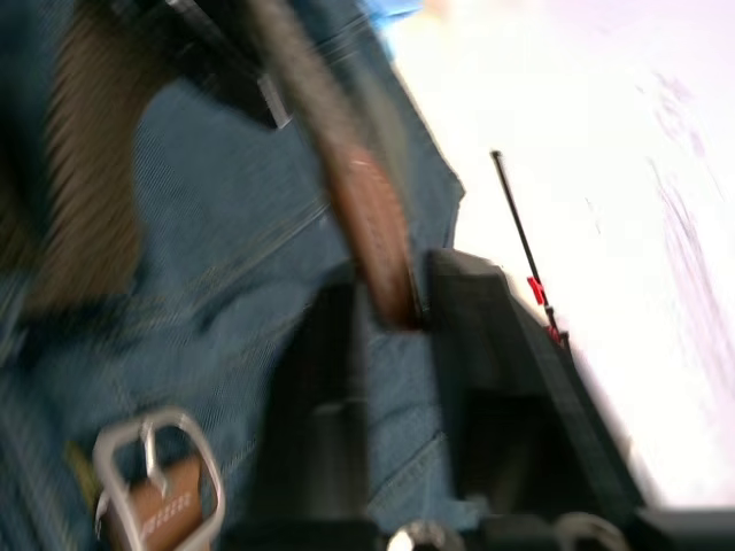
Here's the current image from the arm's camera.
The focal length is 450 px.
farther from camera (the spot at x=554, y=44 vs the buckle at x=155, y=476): the spot at x=554, y=44
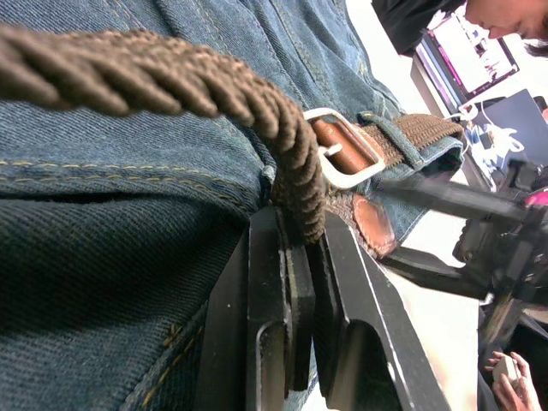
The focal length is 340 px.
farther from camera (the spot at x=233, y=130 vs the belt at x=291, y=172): the spot at x=233, y=130
